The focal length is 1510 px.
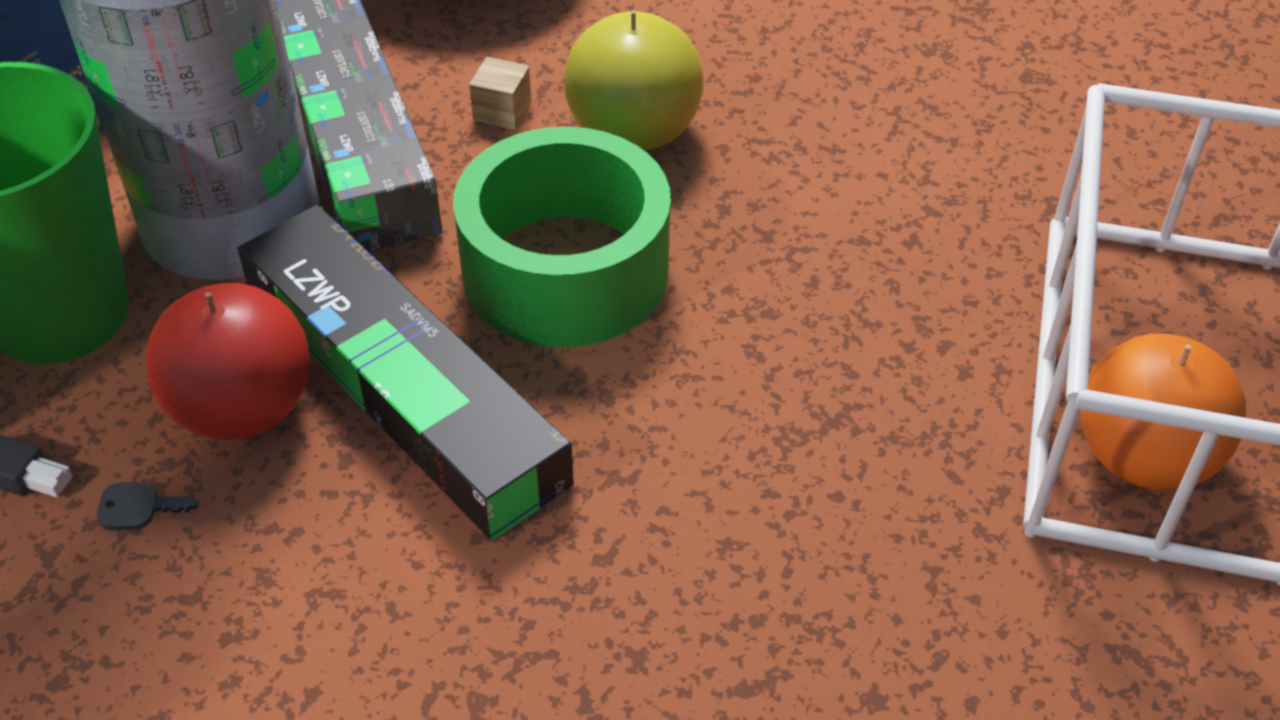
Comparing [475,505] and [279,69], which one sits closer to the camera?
[475,505]

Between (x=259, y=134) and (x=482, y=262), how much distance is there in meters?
0.115

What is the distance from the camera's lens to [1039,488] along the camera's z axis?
0.603m

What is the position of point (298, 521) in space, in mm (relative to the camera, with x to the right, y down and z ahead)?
(-142, 67, 629)

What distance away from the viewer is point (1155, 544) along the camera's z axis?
611mm

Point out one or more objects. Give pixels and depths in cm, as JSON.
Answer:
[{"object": "box", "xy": [412, 373], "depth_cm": 64.3}, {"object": "key", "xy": [136, 505], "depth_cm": 63.0}]

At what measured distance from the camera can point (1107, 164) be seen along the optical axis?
0.778 meters

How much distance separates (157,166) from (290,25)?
15.7cm

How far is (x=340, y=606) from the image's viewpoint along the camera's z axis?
0.602 meters

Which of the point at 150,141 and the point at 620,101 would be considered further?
the point at 620,101

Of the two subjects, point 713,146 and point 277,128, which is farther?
point 713,146

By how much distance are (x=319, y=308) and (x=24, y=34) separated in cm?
21.3

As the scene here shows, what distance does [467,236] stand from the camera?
0.673 m

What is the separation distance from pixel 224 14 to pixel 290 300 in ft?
0.417

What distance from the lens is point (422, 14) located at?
0.862m

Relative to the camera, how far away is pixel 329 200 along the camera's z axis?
2.482ft

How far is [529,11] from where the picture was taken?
86.4cm

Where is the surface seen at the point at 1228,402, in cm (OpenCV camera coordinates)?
(23.5, 1.7, 60.3)
